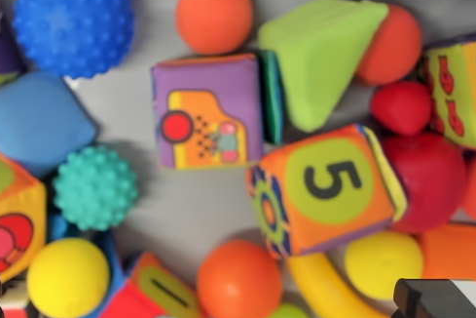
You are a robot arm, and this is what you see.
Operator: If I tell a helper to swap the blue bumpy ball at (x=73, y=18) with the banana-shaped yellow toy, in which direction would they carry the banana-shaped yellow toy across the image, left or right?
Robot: left
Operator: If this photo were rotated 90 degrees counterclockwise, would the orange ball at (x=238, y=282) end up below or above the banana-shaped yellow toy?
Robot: below
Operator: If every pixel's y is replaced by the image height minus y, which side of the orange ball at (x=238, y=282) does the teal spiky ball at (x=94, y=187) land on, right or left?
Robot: left
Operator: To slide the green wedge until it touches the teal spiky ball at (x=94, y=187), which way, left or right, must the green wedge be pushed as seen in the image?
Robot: left
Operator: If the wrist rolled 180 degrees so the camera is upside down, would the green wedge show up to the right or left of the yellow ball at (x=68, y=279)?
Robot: left
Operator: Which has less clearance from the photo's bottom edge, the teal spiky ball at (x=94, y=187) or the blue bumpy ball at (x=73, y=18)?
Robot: the teal spiky ball
